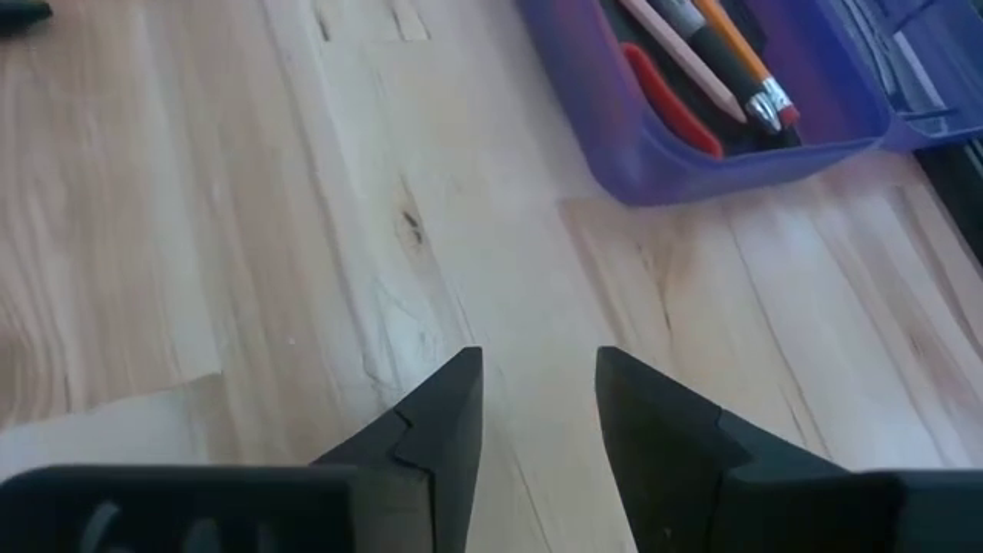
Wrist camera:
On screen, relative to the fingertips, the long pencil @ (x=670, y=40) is higher.
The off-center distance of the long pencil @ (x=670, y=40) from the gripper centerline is 60 millimetres right.
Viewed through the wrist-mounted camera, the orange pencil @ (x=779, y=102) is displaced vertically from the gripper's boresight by 52 millimetres up.
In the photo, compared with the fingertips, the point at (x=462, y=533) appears lower.
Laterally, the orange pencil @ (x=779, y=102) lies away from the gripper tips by 101 millimetres right.
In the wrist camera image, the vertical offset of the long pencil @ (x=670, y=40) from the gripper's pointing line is 75 millimetres up.
